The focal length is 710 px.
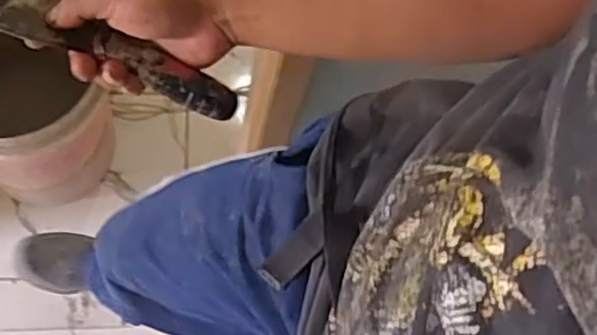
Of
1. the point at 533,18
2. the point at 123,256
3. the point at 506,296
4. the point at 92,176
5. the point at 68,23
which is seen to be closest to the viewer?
the point at 506,296

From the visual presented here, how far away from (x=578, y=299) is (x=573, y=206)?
2.8 cm

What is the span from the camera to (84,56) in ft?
1.570

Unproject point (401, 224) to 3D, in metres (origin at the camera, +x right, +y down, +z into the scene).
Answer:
(0.051, 0.029, 0.362)

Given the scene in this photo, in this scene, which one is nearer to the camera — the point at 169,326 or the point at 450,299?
the point at 450,299

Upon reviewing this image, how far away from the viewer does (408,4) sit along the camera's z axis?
1.376 feet

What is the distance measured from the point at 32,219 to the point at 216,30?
1.045m

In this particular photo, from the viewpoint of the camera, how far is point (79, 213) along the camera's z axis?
1404mm

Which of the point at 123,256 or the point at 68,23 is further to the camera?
the point at 123,256

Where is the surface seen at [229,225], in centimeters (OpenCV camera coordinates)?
(-6.2, 5.1, 62.3)

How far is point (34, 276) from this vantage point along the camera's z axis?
3.847 ft

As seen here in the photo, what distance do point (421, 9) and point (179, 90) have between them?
0.575ft

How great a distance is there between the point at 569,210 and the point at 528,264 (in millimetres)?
46

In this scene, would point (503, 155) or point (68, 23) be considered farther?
point (68, 23)

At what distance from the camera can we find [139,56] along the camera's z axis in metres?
0.495

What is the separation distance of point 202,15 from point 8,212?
1065 millimetres

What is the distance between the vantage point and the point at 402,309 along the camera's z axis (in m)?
0.318

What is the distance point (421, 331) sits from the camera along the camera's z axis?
0.297 m

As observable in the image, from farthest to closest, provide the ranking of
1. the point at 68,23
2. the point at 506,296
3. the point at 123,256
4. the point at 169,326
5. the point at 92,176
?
the point at 92,176 > the point at 169,326 > the point at 123,256 > the point at 68,23 > the point at 506,296

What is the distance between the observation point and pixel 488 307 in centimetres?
28.0

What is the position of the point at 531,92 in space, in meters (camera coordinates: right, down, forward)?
(0.095, -0.030, 0.310)

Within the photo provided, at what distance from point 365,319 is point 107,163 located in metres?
1.164

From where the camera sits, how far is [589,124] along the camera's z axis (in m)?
0.225
